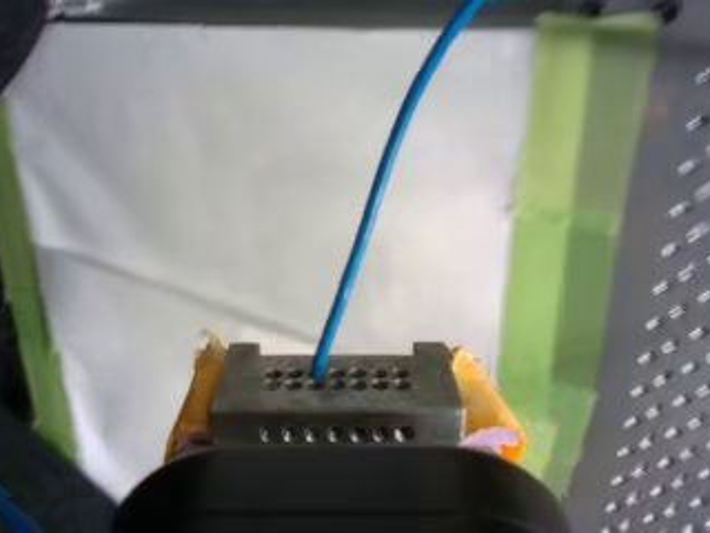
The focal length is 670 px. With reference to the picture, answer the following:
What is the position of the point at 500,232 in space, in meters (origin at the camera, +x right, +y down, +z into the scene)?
(0.076, -0.018, 0.355)

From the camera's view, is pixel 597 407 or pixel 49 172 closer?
pixel 597 407

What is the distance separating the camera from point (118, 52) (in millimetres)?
417

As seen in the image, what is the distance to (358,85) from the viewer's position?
0.359 m

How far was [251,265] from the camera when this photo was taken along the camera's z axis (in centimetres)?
44.2

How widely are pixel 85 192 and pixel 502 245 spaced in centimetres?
30.0

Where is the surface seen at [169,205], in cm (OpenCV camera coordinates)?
(-12.5, -4.1, 44.8)

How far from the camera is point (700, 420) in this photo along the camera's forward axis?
351mm

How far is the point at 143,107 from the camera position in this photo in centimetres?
42.5

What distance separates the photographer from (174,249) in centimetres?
46.3

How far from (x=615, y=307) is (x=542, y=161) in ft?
0.274

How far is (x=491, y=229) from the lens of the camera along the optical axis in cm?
35.7

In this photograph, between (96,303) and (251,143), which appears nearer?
(251,143)

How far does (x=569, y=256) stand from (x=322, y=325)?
0.168 m

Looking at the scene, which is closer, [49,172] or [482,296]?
[482,296]

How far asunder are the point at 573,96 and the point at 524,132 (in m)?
0.027

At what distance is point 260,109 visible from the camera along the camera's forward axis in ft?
1.278
